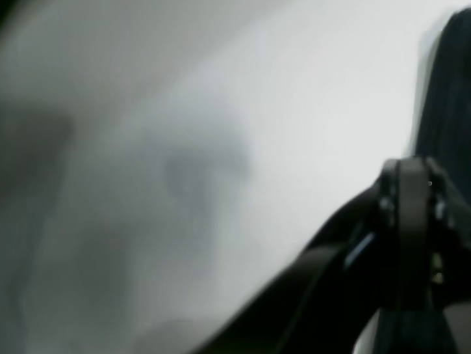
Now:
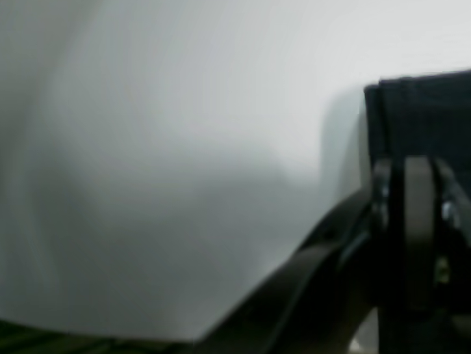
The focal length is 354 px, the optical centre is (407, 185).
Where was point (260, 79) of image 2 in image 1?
[270, 239]
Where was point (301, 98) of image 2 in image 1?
hidden
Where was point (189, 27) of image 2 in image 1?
[213, 161]
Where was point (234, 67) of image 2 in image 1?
[247, 218]
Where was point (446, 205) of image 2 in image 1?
on the gripper
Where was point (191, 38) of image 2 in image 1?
[211, 173]
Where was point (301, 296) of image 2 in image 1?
on the gripper
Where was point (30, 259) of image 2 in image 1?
out of view
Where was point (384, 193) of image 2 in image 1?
on the gripper
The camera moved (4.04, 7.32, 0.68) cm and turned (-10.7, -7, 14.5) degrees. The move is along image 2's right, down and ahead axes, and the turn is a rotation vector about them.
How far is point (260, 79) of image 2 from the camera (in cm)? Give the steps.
Match in image 1: (270, 239)
Lens distortion: small
With the camera's turn undone = (270, 239) rotated by (10.7, 7, -14.5) degrees = (328, 198)
Parallax in y = 198 - 79 = 119 px
Pixels from centre = 198 - 185 = 13 px
Depth = (focal length × move down - pixels from centre × move ahead) / parallax = (354 × 7.32 - 13 × 0.68) / 119 = (2591.28 - 8.84) / 119 = 2582.44 / 119 = 21.7 cm
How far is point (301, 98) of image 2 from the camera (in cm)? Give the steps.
Match in image 1: hidden, so can't triangulate
Depth ≈ 21.0 cm
